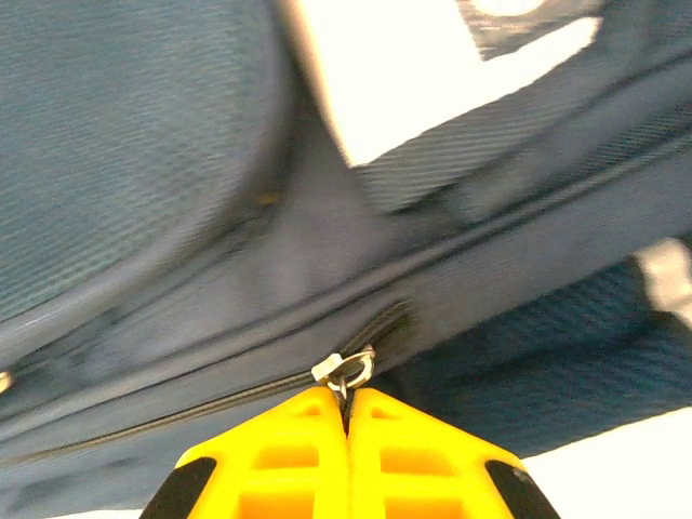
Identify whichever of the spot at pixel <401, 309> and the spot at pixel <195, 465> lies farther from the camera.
The spot at pixel <401, 309>
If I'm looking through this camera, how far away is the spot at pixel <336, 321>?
9.1 centimetres
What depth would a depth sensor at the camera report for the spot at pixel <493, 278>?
9.1 centimetres
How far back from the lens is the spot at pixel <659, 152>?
8.8 centimetres
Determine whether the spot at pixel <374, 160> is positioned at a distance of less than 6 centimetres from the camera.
No
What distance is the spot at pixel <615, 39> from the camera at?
8.3 centimetres
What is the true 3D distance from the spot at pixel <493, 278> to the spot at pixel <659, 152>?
4.3 centimetres
